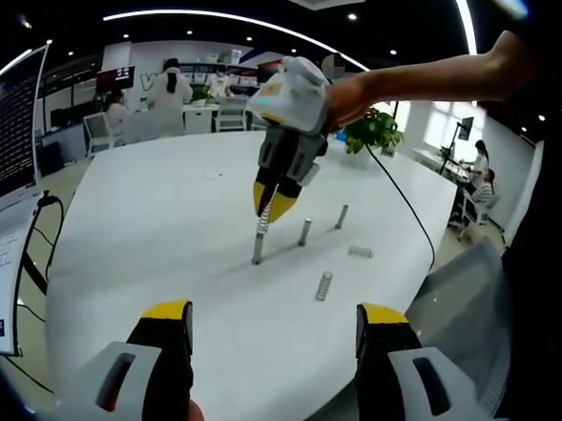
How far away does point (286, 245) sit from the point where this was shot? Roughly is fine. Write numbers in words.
Thirty-seven centimetres

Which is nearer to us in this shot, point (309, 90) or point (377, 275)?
Point (309, 90)

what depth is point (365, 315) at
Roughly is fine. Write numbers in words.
Nine centimetres

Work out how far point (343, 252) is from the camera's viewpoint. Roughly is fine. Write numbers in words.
Thirty-eight centimetres

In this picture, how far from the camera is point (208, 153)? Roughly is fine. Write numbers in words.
Seventy-six centimetres

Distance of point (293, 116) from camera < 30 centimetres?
Yes

